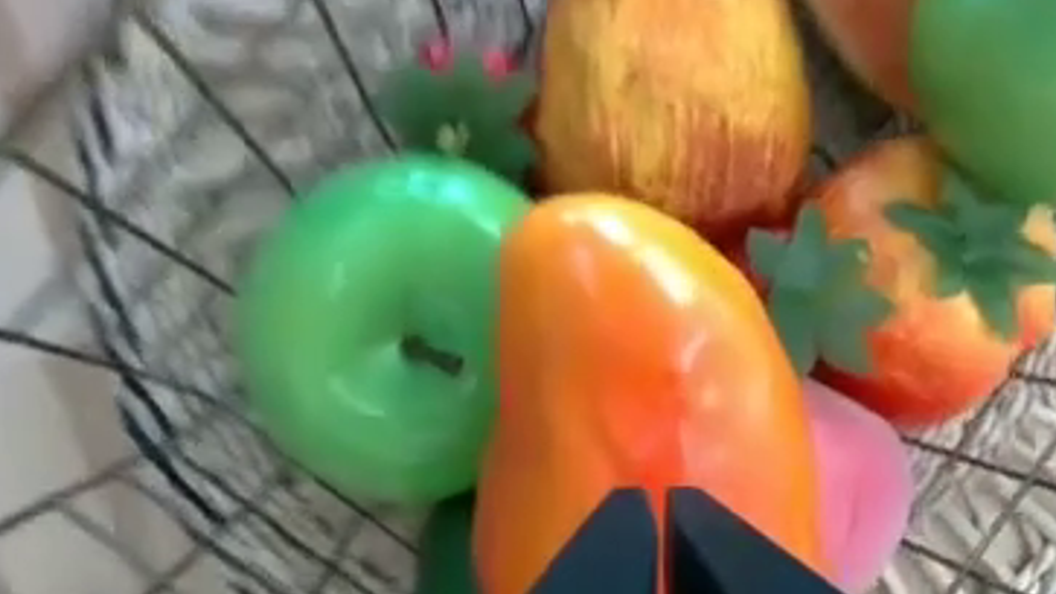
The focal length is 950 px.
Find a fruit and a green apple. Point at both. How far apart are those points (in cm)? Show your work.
Fruit: pixel (673, 117), depth: about 20.5 cm
Green apple: pixel (365, 330), depth: about 19.2 cm
Offset in the image plane: about 7.9 cm
Depth offset = 20.5 - 19.2 = 1.3 cm
Distance = sqrt(offset in the image plane^2 + depth offset^2) = sqrt(7.9^2 + 1.3^2) = 8.0 cm
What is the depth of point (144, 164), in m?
0.253
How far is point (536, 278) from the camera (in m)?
0.161
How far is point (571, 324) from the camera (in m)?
0.158
